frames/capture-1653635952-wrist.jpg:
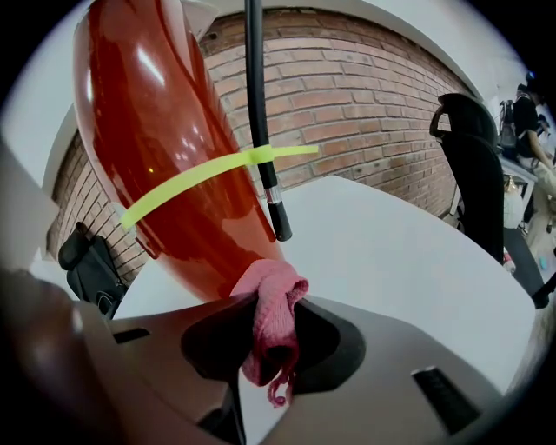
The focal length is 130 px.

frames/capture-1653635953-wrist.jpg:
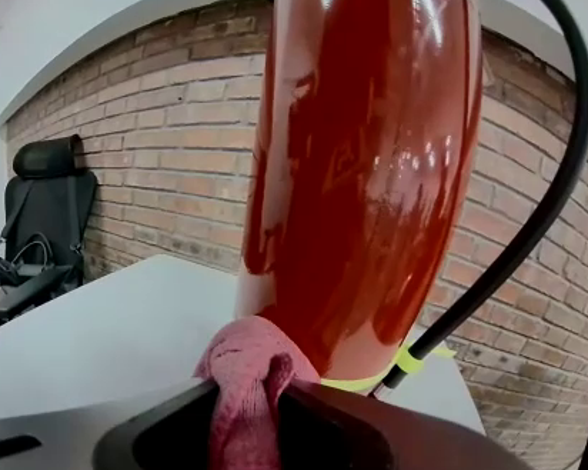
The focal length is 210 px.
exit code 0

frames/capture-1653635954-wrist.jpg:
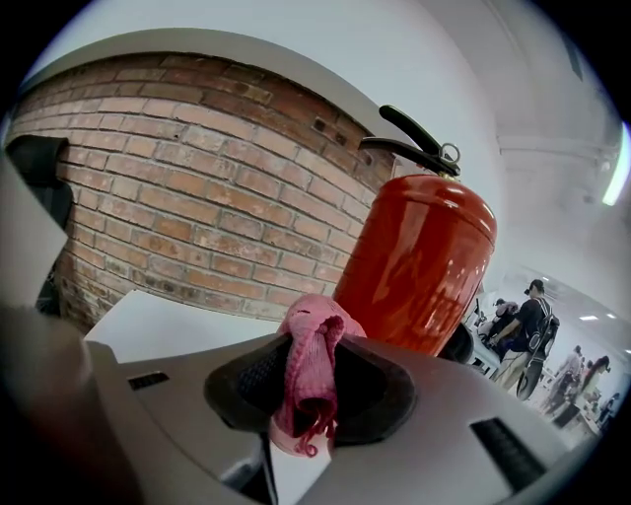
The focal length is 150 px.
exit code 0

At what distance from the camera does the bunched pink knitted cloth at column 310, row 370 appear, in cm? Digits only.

7.7

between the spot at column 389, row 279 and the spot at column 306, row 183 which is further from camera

spot at column 306, row 183

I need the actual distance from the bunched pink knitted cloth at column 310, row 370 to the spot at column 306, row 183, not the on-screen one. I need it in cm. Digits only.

42.3

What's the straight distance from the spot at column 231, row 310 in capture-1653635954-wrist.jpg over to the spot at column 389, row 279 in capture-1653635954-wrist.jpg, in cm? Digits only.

46.4

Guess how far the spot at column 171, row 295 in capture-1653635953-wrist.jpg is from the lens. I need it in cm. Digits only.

40.0

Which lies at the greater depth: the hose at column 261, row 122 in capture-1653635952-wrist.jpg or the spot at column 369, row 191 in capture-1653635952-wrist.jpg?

spot at column 369, row 191 in capture-1653635952-wrist.jpg

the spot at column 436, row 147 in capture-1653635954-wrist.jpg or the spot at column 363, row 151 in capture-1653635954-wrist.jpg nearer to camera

spot at column 436, row 147 in capture-1653635954-wrist.jpg

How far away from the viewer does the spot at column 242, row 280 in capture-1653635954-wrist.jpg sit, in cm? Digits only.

41.1

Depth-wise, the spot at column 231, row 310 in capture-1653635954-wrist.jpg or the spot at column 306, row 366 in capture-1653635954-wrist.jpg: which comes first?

spot at column 306, row 366 in capture-1653635954-wrist.jpg

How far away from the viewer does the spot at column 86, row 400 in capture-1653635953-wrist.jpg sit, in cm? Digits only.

13.6

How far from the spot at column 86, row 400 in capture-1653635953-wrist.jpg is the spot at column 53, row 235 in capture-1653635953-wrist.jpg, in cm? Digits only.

78.3

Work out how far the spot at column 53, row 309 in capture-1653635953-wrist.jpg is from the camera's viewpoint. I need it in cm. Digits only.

23.6

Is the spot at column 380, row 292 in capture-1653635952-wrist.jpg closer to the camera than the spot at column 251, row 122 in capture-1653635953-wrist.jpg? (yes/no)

Yes

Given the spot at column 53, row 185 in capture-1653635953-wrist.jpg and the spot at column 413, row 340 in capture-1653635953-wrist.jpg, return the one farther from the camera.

spot at column 53, row 185 in capture-1653635953-wrist.jpg

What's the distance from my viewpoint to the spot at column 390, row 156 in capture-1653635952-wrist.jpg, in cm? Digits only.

45.2

